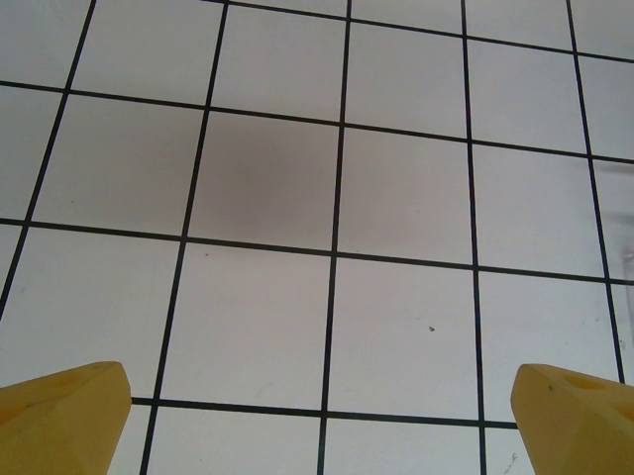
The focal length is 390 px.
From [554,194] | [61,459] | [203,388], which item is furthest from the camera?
[554,194]

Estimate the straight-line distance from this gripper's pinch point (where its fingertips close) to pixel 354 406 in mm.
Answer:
162

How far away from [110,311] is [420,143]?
0.243 meters

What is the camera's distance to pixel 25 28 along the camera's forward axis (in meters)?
0.290

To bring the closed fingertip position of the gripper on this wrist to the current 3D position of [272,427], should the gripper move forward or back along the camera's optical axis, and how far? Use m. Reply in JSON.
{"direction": "forward", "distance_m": 0.137}

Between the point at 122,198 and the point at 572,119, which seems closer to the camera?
the point at 122,198

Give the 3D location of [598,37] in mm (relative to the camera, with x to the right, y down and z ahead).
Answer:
(252, -180, 345)

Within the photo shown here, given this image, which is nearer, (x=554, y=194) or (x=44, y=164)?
(x=44, y=164)

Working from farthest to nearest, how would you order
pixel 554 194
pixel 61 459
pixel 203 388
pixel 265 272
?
pixel 554 194, pixel 265 272, pixel 203 388, pixel 61 459

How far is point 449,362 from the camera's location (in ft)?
0.828

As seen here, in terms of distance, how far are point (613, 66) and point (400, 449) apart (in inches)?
14.20

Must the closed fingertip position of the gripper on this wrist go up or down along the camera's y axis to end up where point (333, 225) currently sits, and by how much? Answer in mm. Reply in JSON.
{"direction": "up", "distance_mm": 44}

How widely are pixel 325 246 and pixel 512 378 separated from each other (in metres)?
0.149

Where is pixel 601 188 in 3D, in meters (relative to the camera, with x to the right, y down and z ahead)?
(0.223, -0.040, 0.301)

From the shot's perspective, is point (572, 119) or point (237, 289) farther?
point (572, 119)

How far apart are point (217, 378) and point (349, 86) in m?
0.230

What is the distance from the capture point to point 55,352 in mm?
231

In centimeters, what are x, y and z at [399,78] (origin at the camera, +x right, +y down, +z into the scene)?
(6.7, -12.8, 31.1)

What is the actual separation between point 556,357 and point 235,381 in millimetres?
211

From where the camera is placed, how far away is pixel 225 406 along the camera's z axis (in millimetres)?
232

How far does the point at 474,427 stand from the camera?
0.242 m

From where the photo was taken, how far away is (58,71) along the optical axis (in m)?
0.283

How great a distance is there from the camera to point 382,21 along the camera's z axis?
325mm

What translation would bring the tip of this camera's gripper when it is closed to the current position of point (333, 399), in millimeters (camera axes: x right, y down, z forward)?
(10, 63, 145)

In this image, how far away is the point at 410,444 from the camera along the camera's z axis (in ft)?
0.775

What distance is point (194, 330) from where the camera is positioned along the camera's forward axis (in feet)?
0.795

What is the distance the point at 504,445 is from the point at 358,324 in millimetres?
117
